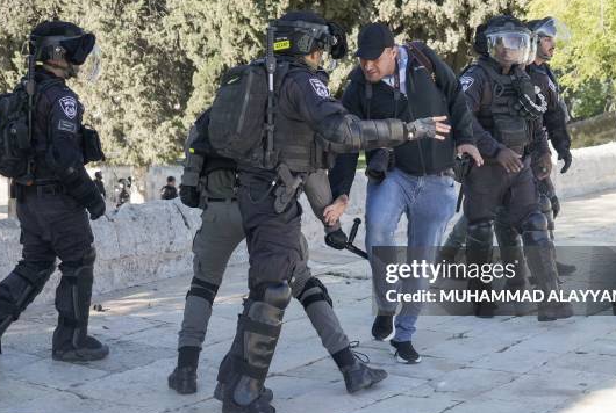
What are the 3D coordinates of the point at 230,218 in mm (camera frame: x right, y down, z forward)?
(-389, 61, 5629)

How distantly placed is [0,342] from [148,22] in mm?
29620

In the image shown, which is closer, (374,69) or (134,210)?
(374,69)

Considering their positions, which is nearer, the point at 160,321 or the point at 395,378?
the point at 395,378

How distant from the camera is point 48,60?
622 cm

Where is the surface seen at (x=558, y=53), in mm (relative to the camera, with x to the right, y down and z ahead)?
(5113, -3120, 22845)

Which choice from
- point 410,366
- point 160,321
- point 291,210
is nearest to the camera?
point 291,210

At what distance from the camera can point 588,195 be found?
14265 mm

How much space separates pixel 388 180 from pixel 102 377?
1.92 m

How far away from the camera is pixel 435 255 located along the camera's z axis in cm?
649

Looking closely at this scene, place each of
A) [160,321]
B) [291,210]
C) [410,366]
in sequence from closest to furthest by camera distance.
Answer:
[291,210], [410,366], [160,321]

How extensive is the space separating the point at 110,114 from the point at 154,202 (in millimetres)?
26689

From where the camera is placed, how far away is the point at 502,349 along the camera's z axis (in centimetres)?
652

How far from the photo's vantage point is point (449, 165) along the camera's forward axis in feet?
20.8

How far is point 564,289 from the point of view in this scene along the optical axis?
26.5ft

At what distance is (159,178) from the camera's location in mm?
37090

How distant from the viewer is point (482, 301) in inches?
294

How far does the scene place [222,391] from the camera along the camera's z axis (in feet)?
18.0

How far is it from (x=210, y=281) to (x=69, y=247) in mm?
984

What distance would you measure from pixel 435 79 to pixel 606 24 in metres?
17.0

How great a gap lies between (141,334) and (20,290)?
964 mm

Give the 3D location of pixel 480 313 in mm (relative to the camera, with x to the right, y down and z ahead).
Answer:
(1145, 713, 7429)
